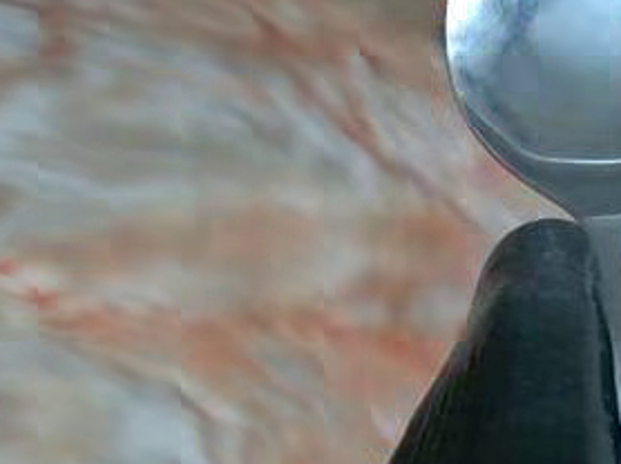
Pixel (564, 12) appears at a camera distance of 4.6 inches.
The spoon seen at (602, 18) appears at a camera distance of 4.5 inches.
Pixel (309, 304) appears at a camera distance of 13.8 inches.
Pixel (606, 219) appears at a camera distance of 4.4 inches.
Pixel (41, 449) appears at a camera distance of 9.9 inches.
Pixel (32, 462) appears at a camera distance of 9.7 inches.
